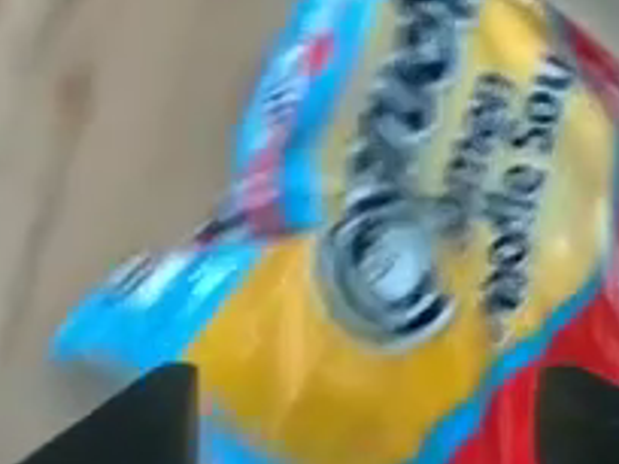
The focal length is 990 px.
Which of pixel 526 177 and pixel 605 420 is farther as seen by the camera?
pixel 526 177

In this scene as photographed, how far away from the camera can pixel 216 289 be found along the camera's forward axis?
12.7 centimetres

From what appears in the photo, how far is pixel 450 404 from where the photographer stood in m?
0.13

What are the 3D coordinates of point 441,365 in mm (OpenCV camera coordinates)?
(17, 18, 129)

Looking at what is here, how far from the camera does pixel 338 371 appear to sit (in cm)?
12.4

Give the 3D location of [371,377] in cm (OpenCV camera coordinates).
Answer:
(0.8, 1.9, 12.5)

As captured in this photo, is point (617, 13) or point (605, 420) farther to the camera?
point (617, 13)

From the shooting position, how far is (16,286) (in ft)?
0.44

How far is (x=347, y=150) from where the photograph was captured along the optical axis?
5.65 inches

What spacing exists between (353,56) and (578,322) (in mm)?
54

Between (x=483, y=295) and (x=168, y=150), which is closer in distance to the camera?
(x=483, y=295)

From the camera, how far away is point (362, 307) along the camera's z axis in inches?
5.05

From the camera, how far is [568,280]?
145mm

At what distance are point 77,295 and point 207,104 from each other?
0.142 feet

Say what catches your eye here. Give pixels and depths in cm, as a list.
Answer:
- packet [483, 280]: 13.8 cm

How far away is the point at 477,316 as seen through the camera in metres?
0.14

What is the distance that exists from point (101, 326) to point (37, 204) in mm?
21

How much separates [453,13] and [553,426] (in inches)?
3.46
